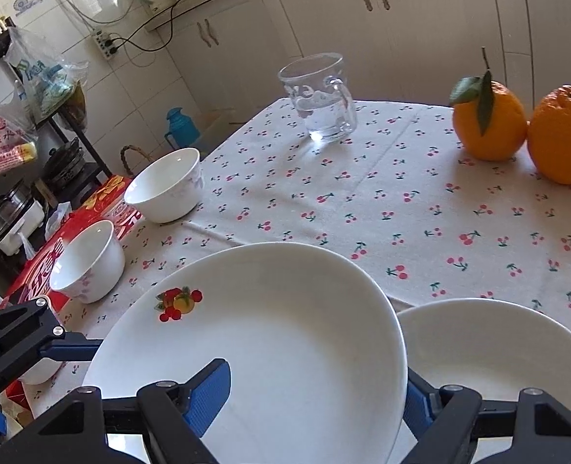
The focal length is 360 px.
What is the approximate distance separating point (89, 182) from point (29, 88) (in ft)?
1.576

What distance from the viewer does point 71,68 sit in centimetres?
103.8

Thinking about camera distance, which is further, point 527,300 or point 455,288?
point 455,288

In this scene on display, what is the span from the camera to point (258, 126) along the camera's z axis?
0.559 meters

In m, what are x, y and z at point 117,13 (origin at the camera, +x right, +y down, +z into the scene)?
(-0.853, -1.129, 1.455)

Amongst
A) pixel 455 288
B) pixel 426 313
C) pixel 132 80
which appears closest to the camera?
pixel 426 313

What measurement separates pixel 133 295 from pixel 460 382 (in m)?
0.335

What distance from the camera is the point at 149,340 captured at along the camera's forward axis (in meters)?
0.184

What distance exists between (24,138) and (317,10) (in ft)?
3.658

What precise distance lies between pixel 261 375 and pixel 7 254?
1401 mm

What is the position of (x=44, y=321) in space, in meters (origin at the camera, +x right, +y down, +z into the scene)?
(-0.156, 0.051, 0.191)

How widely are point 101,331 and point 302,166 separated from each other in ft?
0.970

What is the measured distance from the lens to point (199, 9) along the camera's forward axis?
1.382 meters

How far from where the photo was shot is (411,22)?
93.4 cm

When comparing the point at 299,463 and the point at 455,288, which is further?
the point at 455,288

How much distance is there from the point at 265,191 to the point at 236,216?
44mm

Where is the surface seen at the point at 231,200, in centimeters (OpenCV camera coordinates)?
(-6.3, -3.8, 42.8)

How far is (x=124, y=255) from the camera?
1.360 ft

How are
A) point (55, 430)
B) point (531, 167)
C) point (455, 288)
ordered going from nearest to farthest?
point (55, 430) < point (455, 288) < point (531, 167)

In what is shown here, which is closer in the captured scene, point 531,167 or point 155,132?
point 531,167

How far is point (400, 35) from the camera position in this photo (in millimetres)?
995

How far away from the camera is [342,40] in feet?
3.746

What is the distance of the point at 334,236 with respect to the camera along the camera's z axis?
1.057ft
